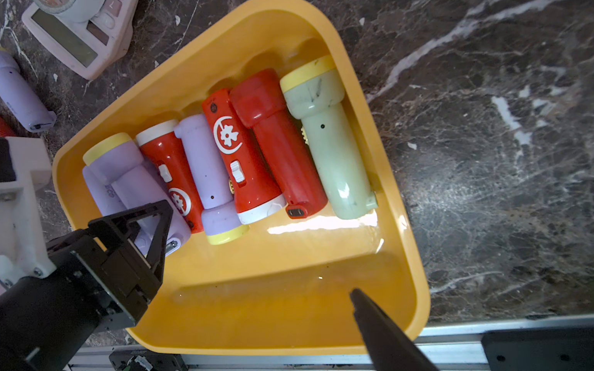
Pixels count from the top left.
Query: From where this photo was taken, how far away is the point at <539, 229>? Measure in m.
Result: About 0.223 m from the camera.
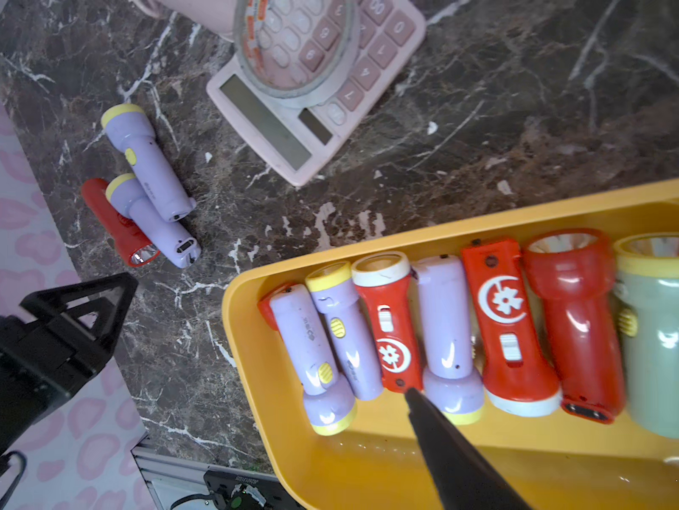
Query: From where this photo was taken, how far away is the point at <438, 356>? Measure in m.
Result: About 0.228 m from the camera.
